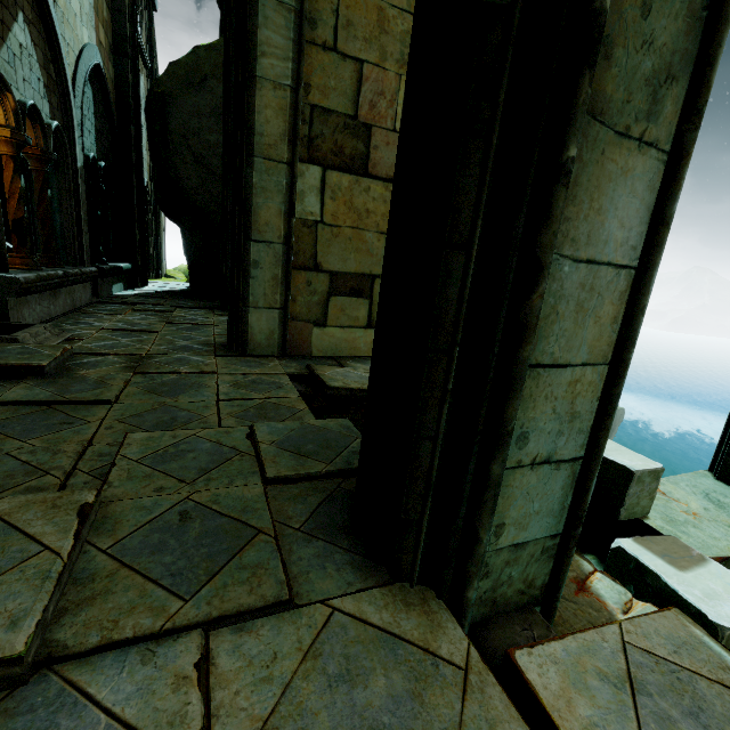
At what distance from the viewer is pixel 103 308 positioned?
738cm

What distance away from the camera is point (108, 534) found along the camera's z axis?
156cm

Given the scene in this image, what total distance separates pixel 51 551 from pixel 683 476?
4919 millimetres

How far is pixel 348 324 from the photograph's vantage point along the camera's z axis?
5.56 metres

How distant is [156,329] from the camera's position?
6.03 m

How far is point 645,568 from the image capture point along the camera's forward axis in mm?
2234

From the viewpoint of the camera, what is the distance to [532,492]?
1.42 meters

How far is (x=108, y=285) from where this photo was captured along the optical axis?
29.5ft

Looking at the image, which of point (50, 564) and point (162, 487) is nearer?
point (50, 564)

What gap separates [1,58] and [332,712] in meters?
7.77

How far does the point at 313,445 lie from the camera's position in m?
2.52

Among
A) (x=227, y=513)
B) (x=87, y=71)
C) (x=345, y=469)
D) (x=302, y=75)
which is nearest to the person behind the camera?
(x=227, y=513)

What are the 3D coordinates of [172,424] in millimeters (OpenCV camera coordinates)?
(-1485, 463, 2820)

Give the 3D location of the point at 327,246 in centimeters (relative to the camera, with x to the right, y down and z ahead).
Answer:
(-52, -166, 514)

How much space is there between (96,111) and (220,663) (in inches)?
470

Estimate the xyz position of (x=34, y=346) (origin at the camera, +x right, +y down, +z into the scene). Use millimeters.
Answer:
(-3484, -199, 3852)

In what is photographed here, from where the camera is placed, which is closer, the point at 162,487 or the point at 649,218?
the point at 649,218

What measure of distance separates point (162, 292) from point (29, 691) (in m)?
11.7

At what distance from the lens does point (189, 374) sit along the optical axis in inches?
157

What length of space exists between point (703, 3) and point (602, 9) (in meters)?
0.47

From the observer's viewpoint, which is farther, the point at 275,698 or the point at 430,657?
the point at 430,657

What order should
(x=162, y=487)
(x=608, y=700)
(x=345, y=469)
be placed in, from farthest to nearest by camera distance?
1. (x=345, y=469)
2. (x=162, y=487)
3. (x=608, y=700)

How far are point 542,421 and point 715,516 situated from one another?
3008 mm
